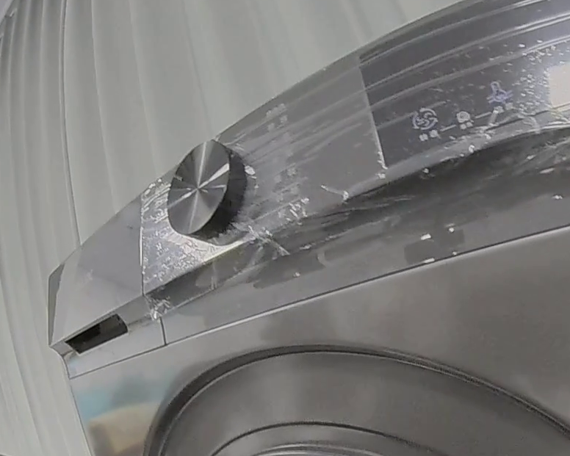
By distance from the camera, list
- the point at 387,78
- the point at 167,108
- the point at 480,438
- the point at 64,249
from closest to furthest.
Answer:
1. the point at 480,438
2. the point at 387,78
3. the point at 167,108
4. the point at 64,249

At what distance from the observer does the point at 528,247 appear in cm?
14.1

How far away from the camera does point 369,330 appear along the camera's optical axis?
0.582 ft

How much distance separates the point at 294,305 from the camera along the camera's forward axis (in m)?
0.202

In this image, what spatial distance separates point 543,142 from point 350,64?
0.352 feet

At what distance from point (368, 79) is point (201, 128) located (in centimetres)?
74.0

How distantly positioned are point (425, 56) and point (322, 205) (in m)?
0.088

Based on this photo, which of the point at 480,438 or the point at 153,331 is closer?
the point at 480,438

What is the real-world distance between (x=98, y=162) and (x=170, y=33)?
1.306 ft

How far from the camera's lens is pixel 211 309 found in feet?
0.779

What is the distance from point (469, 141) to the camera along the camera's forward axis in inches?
5.99

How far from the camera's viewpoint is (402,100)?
179mm

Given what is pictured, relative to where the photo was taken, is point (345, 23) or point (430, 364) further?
point (345, 23)

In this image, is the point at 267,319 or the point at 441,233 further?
the point at 267,319

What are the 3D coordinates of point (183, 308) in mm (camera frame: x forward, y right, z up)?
(253, -70, -52)

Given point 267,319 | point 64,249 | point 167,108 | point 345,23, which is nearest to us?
point 267,319

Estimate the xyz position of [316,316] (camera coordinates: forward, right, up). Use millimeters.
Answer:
(194, 16, -45)

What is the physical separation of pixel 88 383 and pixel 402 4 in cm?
74.5

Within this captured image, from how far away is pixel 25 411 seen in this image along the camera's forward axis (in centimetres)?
151.4

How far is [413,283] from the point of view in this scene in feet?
0.549

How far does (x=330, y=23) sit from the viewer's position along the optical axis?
29.75 inches

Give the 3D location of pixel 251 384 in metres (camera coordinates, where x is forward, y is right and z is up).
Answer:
(0.229, -0.023, -0.098)

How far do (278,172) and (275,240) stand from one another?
37 mm
